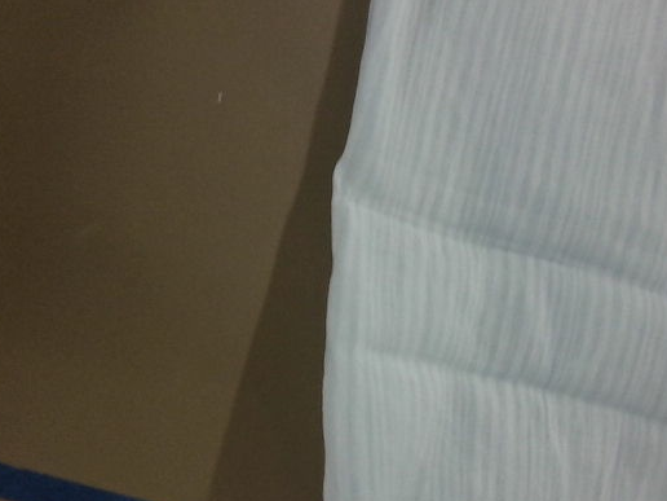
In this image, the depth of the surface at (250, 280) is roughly 18.5 centimeters.
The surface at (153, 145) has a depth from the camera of 18.4 centimeters.
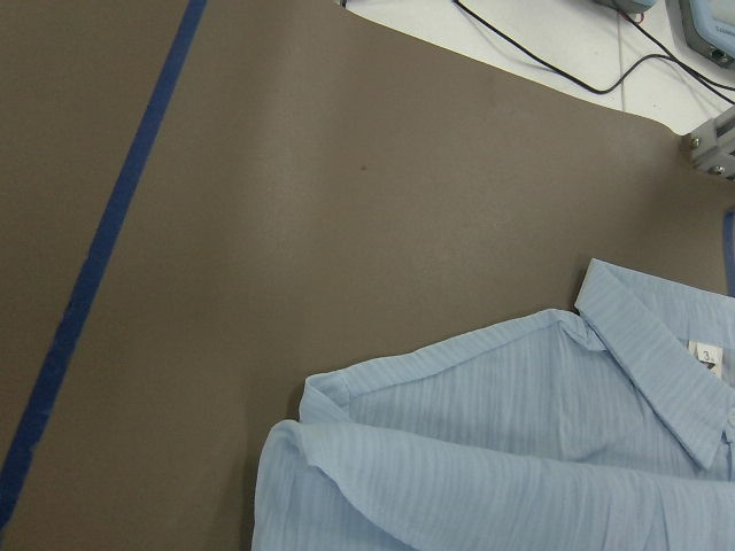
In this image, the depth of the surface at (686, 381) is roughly 33.3 centimeters.
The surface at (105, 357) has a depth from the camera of 24.1 centimeters.
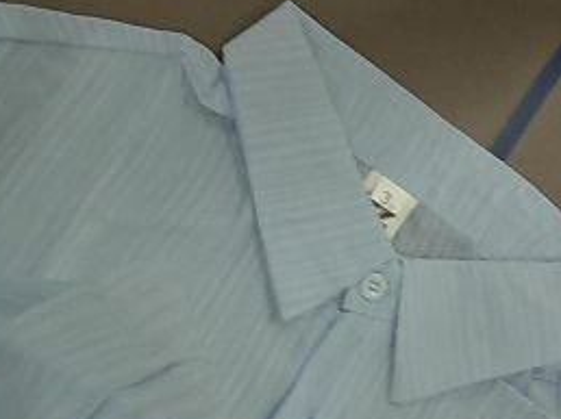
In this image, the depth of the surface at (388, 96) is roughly 47.0 centimeters.
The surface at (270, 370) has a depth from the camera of 43.8 centimeters.
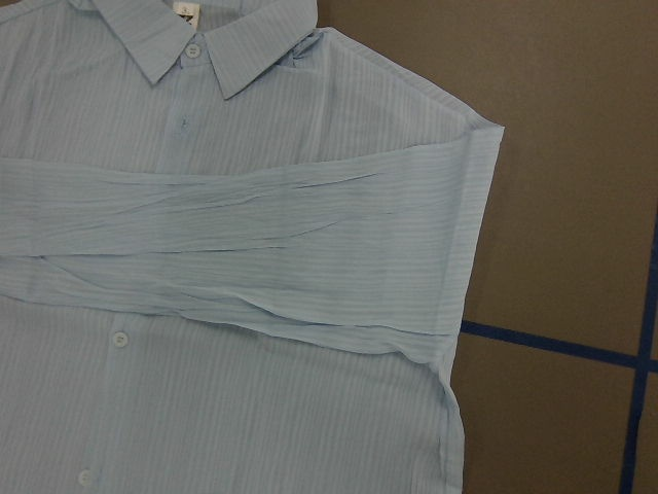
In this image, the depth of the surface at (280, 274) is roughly 39.1 centimeters.
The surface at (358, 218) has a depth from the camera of 39.8 centimeters.
